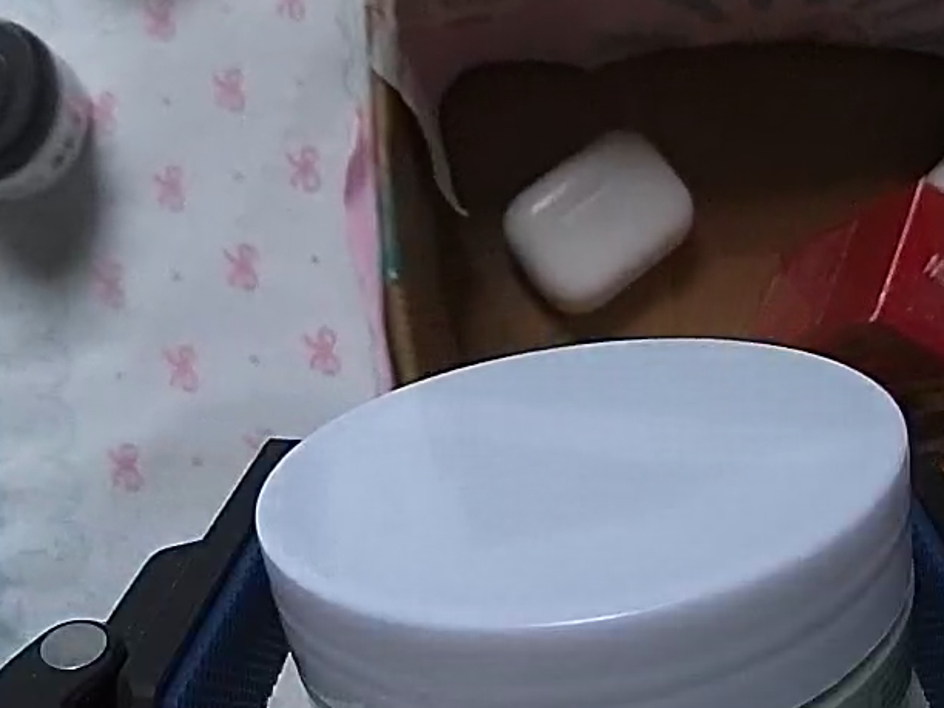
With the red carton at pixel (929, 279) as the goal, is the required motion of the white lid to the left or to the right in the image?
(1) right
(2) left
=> (1)
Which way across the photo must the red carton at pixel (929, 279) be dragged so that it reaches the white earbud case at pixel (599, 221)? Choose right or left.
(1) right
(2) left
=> (2)
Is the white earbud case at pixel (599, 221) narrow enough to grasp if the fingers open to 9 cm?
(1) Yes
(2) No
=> (1)
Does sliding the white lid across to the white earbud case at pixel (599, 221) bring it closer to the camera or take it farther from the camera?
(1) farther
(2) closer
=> (1)
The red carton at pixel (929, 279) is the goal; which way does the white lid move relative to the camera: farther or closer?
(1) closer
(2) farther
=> (2)
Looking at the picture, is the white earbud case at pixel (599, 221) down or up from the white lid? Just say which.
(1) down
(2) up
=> (2)
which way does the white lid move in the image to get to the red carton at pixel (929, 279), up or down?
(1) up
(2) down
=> (1)
